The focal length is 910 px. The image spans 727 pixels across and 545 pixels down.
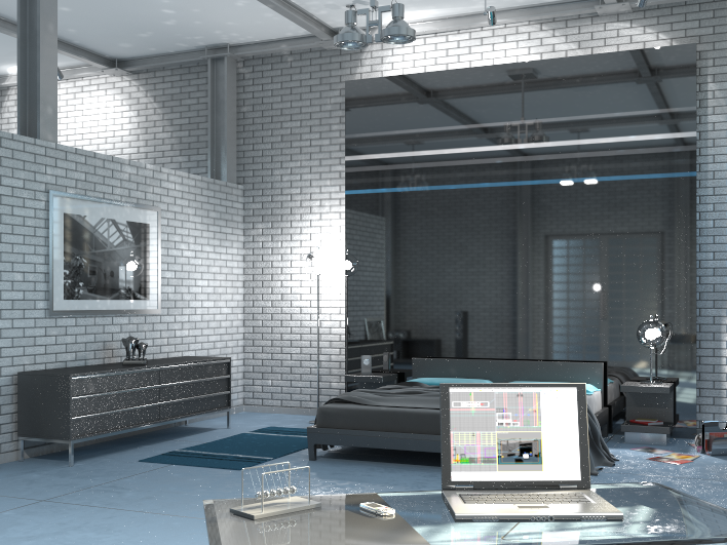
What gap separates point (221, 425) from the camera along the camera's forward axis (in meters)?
8.89

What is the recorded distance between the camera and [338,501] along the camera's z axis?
2254 millimetres

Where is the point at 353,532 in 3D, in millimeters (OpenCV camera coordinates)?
(-21, 562, 1952)

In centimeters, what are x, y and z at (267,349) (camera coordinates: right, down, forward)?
(-105, 84, 992)

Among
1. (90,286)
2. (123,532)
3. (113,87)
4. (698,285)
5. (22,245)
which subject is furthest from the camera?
(113,87)

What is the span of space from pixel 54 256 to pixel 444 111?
3.98 metres

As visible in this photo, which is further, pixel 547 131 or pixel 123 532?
pixel 547 131

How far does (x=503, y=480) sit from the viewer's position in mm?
2302

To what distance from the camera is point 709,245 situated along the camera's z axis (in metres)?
8.18

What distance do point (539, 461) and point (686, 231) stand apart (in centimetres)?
633

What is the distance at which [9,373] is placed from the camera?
686cm

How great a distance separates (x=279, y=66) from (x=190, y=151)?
1.43m

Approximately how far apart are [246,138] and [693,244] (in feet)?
15.8

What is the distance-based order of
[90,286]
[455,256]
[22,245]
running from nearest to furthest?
1. [22,245]
2. [90,286]
3. [455,256]

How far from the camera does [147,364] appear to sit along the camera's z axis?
25.1 feet

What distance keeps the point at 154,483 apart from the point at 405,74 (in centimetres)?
501

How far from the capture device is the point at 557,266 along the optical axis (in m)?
8.55

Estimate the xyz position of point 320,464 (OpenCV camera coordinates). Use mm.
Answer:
(-319, 1435, 6760)

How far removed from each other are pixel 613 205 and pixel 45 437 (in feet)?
17.3

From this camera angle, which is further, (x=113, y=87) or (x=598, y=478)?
(x=113, y=87)

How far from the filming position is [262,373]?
32.6ft

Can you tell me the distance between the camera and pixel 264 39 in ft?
31.9

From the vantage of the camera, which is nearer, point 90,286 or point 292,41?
point 90,286
